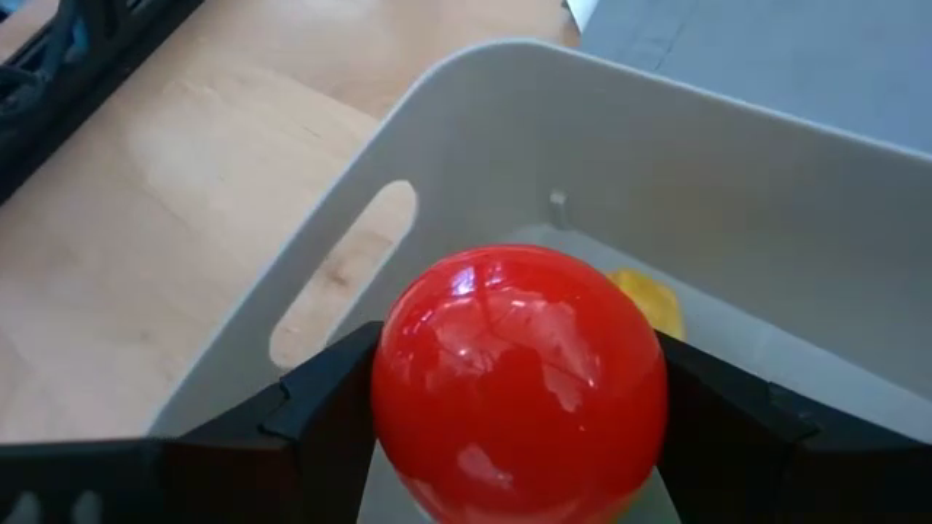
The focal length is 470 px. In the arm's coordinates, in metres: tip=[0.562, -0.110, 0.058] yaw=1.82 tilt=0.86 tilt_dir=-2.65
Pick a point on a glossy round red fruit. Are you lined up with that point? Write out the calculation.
Glossy round red fruit: pixel (517, 382)
Spot straight below the gripper: (513, 348)
Offset right in the picture ≈ 0.007 m
Offset up in the picture ≈ -0.017 m
Picture right, in the arm's axes = (cos(yaw), sin(yaw)) = (cos(1.82), sin(1.82)) = (-0.247, 0.969)
Picture up, in the arm's axes = (-sin(yaw), cos(yaw)) = (-0.969, -0.247)
Move = offset right * picture right + offset up * picture up = 0.007 * (-0.247, 0.969) + (-0.017) * (-0.969, -0.247) = (0.015, 0.011) m
Goal = tip + move = (0.562, -0.110) + (0.015, 0.011) = (0.577, -0.099) m
Length of the move = sqrt(0.015^2 + 0.011^2) = 0.019 m
Lined up (within 0.02 m)? 0.019 < 0.02, so yes
